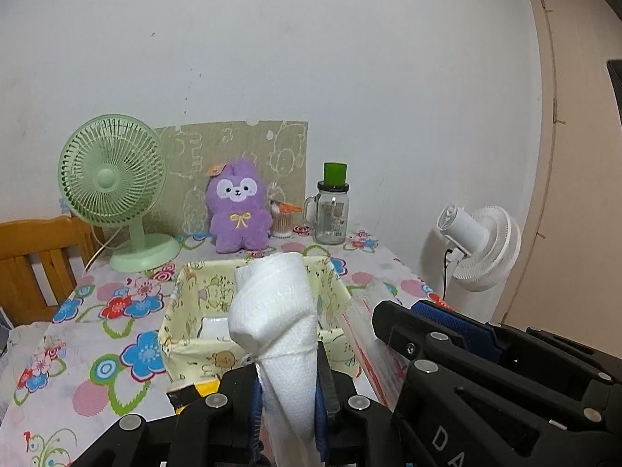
Prompt: Suppose the purple plush rabbit gets towed away from the green desk fan. Which side of the purple plush rabbit is at the back, left or right?
Response: left

Prompt: If this picture were projected onto a translucent screen, which side would the green desk fan be on for someone watching from behind it: right or left?
Response: right

